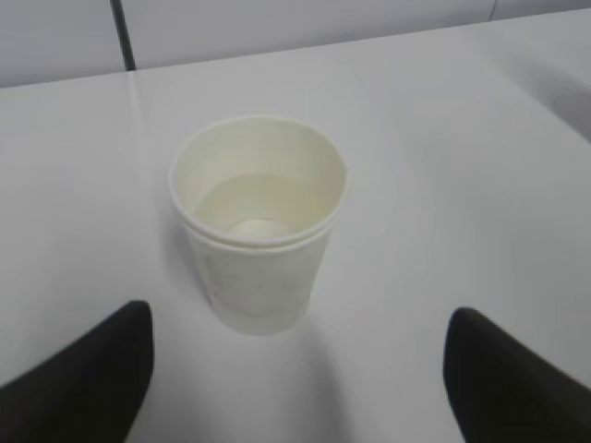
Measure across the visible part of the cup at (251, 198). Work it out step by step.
Physical size ≈ 9.3 cm
Endpoints: (214, 308), (279, 118)
Size in the image = √((279 − 214)² + (308 − 118)²) = 201 px
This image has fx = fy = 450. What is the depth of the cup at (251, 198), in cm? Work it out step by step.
Depth = focal length × physical size / size in the image = 450 × 9.3 / 201 = 20.8 cm
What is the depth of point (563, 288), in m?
0.248
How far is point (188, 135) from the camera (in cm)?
32.5
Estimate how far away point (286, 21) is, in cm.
41.6
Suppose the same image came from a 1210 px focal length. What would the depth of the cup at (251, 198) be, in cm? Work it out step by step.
Depth = focal length × physical size / size in the image = 1210 × 9.3 / 201 = 56.0 cm
